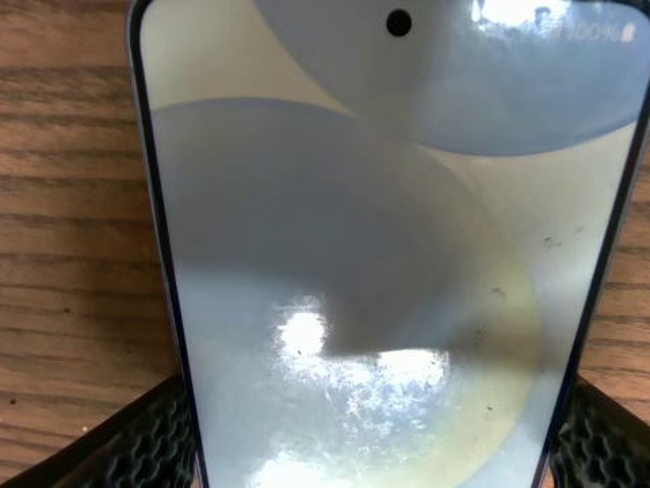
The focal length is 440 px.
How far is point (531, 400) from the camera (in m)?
0.082
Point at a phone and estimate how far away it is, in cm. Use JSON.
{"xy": [393, 143], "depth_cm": 6.3}
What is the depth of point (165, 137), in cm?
6.4
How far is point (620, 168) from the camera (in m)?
0.063
